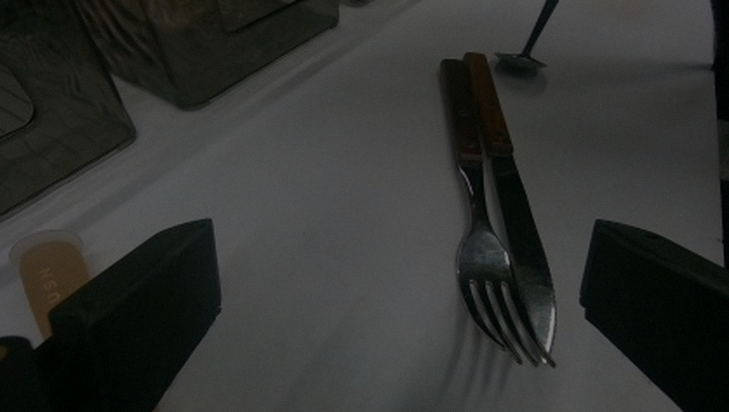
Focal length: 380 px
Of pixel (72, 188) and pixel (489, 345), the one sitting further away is pixel (72, 188).
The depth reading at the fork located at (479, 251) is 6.3 inches.
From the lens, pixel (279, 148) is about 7.9 inches away.
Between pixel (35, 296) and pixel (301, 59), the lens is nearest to pixel (35, 296).
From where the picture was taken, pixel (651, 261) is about 2.6 inches away.
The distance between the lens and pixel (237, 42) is 8.5 inches.
